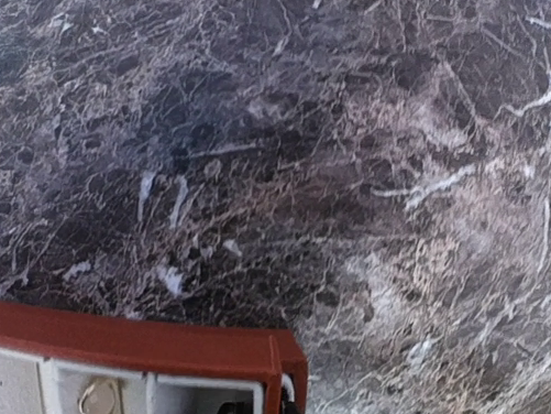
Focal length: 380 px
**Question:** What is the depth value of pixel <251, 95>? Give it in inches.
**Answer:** 6.9 inches.

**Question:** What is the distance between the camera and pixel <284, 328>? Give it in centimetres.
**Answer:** 15.7 centimetres.

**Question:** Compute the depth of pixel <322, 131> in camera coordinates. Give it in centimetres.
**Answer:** 17.5 centimetres.

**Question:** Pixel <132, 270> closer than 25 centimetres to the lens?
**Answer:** Yes.

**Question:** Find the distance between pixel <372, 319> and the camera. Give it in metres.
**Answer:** 0.163 metres.

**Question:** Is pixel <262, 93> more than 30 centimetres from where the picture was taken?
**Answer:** No.

